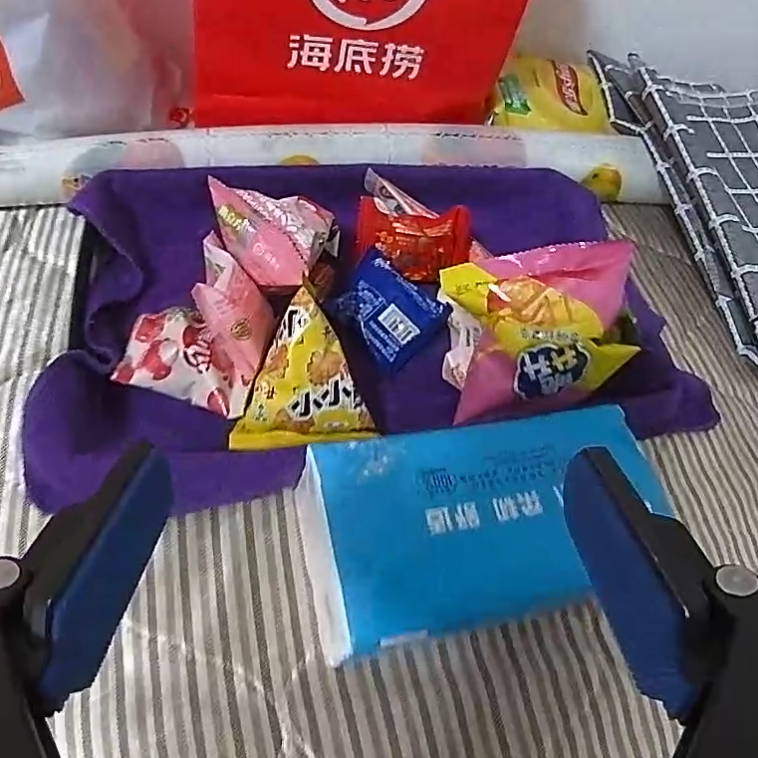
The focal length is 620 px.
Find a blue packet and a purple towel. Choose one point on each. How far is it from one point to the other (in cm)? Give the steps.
Blue packet: pixel (385, 308), depth ~ 34.5 cm
Purple towel: pixel (153, 218), depth ~ 38.0 cm
Gap across the image ~ 16.0 cm
Depth gap = 38.0 - 34.5 = 3.5 cm
Straight-line distance = sqrt(gap across the image**2 + depth gap**2) = sqrt(16.0**2 + 3.5**2) = 16.4 cm
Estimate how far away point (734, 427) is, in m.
0.354
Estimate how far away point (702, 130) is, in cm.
50.3
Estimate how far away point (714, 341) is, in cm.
40.8
